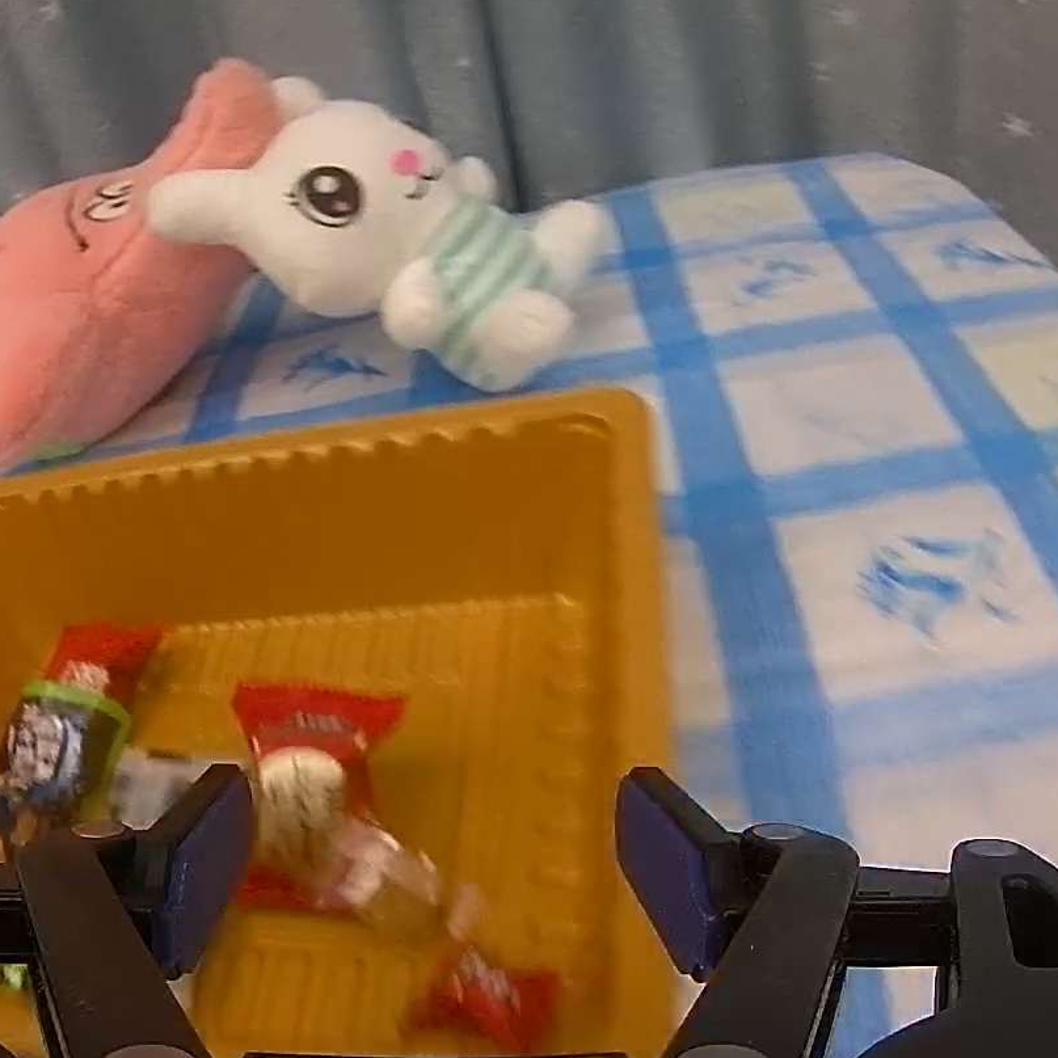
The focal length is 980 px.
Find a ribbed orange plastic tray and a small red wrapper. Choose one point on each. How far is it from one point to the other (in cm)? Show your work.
Ribbed orange plastic tray: pixel (454, 559), depth ≈ 33.4 cm
Small red wrapper: pixel (308, 736), depth ≈ 26.7 cm
Gap in the image plane ≈ 6.4 cm
Depth gap = 33.4 - 26.7 = 6.7 cm
Distance = sqrt(gap in the image plane^2 + depth gap^2) = sqrt(6.4^2 + 6.7^2) = 9.3 cm
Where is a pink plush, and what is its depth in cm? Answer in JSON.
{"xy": [83, 310], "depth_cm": 43.9}
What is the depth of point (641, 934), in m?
0.179
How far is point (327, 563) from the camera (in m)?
0.344
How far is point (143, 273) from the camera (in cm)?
44.4
